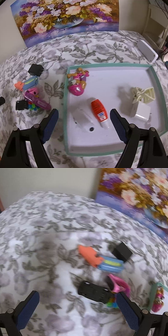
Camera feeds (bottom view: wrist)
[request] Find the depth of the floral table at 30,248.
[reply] 24.3 cm
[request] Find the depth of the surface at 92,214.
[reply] 35.6 cm
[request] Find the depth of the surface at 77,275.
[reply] 21.7 cm
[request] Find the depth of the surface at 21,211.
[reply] 35.4 cm
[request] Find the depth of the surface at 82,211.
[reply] 36.2 cm
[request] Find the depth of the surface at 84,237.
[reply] 27.8 cm
